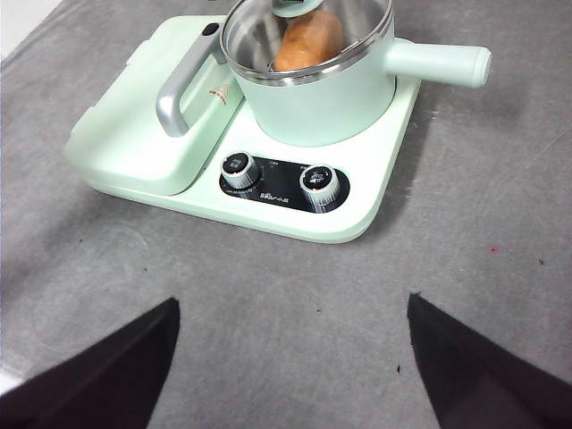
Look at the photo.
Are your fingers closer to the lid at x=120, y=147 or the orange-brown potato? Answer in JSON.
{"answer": "orange-brown potato"}

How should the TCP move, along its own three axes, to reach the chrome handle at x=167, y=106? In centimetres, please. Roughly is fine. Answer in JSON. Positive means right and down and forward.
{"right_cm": -12, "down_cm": -3, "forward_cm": 29}

